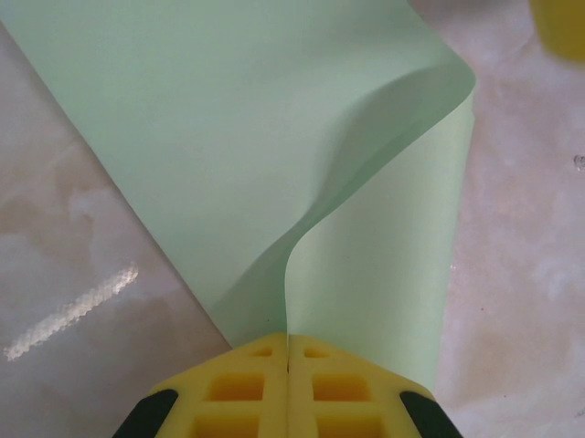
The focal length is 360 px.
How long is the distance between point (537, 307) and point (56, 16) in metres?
0.16

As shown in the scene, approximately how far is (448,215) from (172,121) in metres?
0.08

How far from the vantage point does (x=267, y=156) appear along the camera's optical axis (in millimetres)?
94

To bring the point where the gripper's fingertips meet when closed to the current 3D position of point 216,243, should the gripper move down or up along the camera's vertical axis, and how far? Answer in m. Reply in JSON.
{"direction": "up", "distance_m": 0.029}

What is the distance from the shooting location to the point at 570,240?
122mm

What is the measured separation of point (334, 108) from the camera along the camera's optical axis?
98mm

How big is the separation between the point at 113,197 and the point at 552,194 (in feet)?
0.44

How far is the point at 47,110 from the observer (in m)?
0.08

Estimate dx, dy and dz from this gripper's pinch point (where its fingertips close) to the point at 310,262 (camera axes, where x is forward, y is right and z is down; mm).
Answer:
(2, 5, -24)

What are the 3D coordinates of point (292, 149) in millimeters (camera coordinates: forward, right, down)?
(95, 1, -19)

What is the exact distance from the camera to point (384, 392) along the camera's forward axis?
64 mm

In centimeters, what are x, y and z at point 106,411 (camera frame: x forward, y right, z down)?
(8.5, -4.3, 4.6)

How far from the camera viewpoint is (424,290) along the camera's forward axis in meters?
0.10

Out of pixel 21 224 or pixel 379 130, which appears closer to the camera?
pixel 21 224

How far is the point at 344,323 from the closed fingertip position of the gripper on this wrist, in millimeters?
16

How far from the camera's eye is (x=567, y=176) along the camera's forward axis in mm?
122

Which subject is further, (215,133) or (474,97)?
(474,97)

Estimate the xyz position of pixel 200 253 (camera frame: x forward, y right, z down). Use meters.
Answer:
(0.090, -0.022, 0.008)

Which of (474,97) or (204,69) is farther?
(474,97)

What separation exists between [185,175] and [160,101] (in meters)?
0.02

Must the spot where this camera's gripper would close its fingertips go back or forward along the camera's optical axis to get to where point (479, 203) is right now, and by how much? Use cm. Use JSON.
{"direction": "forward", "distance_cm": 1.9}

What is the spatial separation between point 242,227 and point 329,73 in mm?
49

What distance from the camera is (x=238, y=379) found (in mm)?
71

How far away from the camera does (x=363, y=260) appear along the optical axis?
9.9cm

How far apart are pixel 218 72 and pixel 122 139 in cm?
2.9
